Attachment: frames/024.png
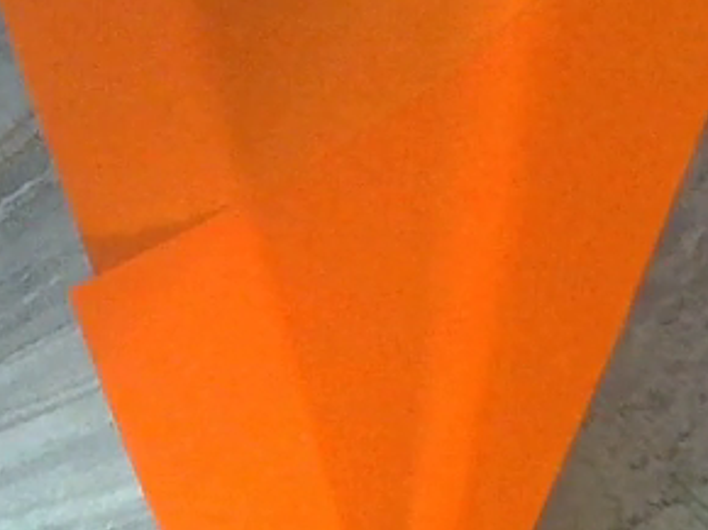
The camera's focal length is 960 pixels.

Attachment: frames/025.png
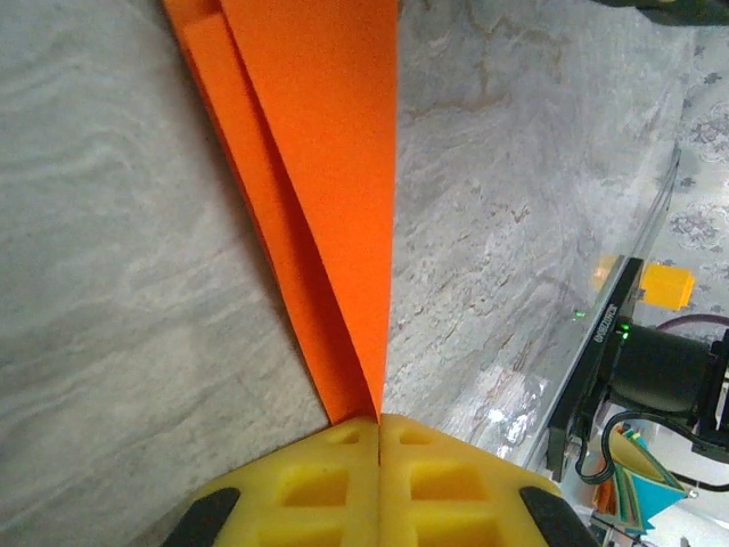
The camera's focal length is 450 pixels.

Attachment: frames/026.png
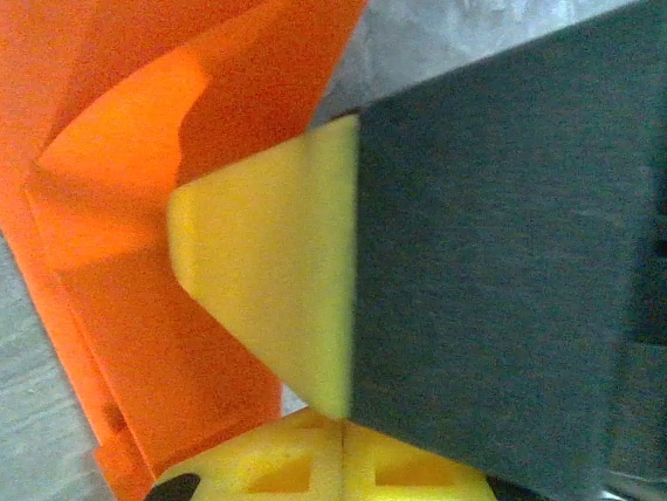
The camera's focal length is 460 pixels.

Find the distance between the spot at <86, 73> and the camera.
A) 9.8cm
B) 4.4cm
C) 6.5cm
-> C)
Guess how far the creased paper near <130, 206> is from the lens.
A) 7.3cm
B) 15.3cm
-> A)
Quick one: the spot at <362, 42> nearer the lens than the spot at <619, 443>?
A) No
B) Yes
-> A)
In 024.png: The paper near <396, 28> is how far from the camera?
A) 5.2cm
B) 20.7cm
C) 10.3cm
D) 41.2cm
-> C)
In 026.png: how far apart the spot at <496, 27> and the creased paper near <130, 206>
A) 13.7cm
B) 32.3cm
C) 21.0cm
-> A)
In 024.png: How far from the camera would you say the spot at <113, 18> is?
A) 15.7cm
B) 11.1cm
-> B)
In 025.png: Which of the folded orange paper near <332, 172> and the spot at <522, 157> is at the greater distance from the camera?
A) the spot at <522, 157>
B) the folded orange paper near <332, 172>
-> A)
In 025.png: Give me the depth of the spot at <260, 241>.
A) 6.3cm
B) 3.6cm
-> A)
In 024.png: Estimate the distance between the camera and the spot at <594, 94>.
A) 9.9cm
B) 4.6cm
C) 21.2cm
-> A)
